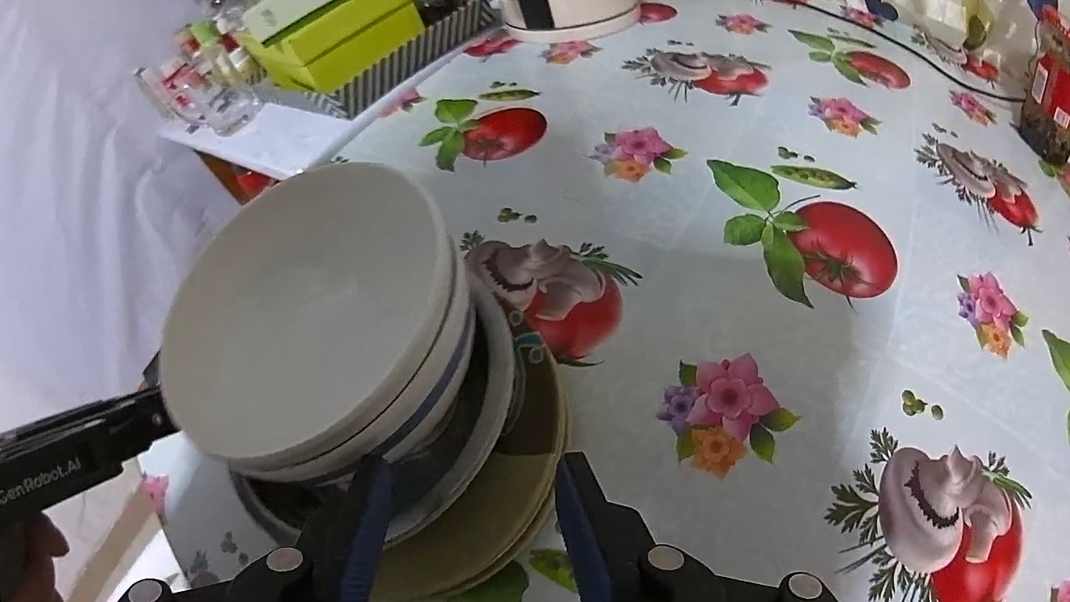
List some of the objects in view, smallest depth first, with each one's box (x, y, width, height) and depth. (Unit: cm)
1. white bowl: [231, 243, 244, 240], 13.1 cm
2. white bowl: [161, 163, 294, 307], 15.4 cm
3. beige plate: [373, 351, 194, 250], 16.5 cm
4. small glass bottle: [216, 17, 47, 69], 60.4 cm
5. small glass bottle: [135, 59, 71, 71], 72.6 cm

